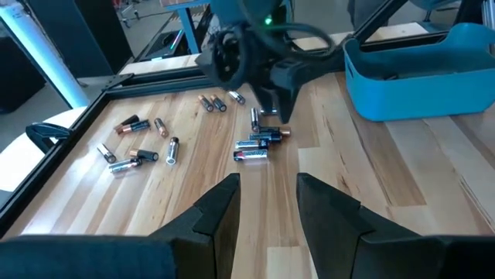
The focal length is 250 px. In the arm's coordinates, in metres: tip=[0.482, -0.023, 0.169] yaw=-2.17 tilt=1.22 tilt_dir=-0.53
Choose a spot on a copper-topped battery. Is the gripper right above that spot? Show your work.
Copper-topped battery: pixel (158, 123)
Where the gripper would land: below the image
Offset right in the image ≈ -0.209 m
Offset up in the image ≈ 0.301 m
Image right, in the arm's axes = (cos(yaw), sin(yaw)) = (cos(-2.17), sin(-2.17)) = (-0.564, -0.826)
Image up, in the arm's axes = (-sin(yaw), cos(yaw)) = (0.826, -0.564)
Move = offset right * image right + offset up * image up = -0.209 * (-0.564, -0.826) + 0.301 * (0.826, -0.564) = (0.367, 0.003) m
Target = tip + move = (0.482, -0.023) + (0.367, 0.003) = (0.849, -0.020) m
Length of the move = sqrt(0.367^2 + 0.003^2) = 0.367 m
Lined up (within 0.02 m)? 0.367 >= 0.02, so no
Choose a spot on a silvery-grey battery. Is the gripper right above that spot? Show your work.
Silvery-grey battery: pixel (174, 140)
Where the gripper would land: below the image
Offset right in the image ≈ -0.165 m
Offset up in the image ≈ 0.243 m
Image right, in the arm's axes = (cos(yaw), sin(yaw)) = (cos(-2.17), sin(-2.17)) = (-0.564, -0.826)
Image up, in the arm's axes = (-sin(yaw), cos(yaw)) = (0.826, -0.564)
Move = offset right * image right + offset up * image up = -0.165 * (-0.564, -0.826) + 0.243 * (0.826, -0.564) = (0.294, -0.001) m
Target = tip + move = (0.482, -0.023) + (0.294, -0.001) = (0.776, -0.024) m
Length of the move = sqrt(0.294^2 + (-0.001)^2) = 0.294 m
Lined up (within 0.02 m)? 0.294 >= 0.02, so no
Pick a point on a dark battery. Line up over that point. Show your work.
Dark battery: pixel (147, 155)
Where the gripper would land: below the image
Offset right in the image ≈ -0.205 m
Offset up in the image ≈ 0.218 m
Image right, in the arm's axes = (cos(yaw), sin(yaw)) = (cos(-2.17), sin(-2.17)) = (-0.564, -0.826)
Image up, in the arm's axes = (-sin(yaw), cos(yaw)) = (0.826, -0.564)
Move = offset right * image right + offset up * image up = -0.205 * (-0.564, -0.826) + 0.218 * (0.826, -0.564) = (0.296, 0.046) m
Target = tip + move = (0.482, -0.023) + (0.296, 0.046) = (0.778, 0.023) m
Length of the move = sqrt(0.296^2 + 0.046^2) = 0.300 m
Lined up to begin with (within 0.02 m)? 0.300 >= 0.02, so no
